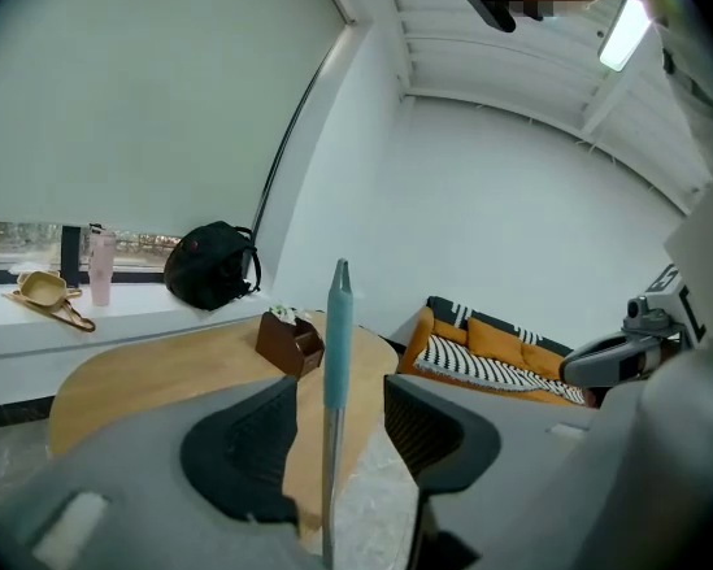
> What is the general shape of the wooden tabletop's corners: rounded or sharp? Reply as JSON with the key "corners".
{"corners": "rounded"}
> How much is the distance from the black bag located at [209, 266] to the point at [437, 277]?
Somewhere around 1.69 meters.
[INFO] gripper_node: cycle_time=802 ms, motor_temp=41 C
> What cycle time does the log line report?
The log line reports a cycle time of 802 ms.
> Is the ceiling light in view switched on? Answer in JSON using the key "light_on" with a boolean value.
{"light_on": true}
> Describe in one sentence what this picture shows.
A gripper's view of a white-walled room, with a slim blue-and-silver object upright between its jaws, a wooden table, a windowsill with a black bag and a pink bottle, and a sofa with orange cushions in the background.
